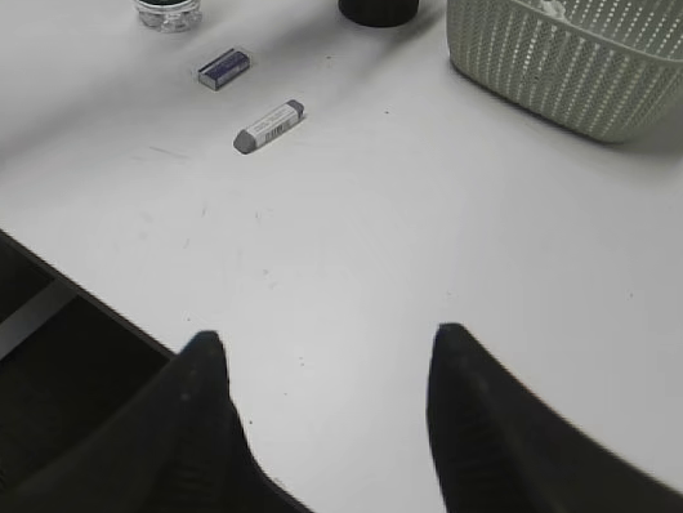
the point at (35, 463) or the point at (543, 21) in front: point at (543, 21)
shallower of the point at (197, 344) and the point at (586, 115): point at (197, 344)
Distance (the point at (35, 463), the point at (259, 384)) (cm): 86.5
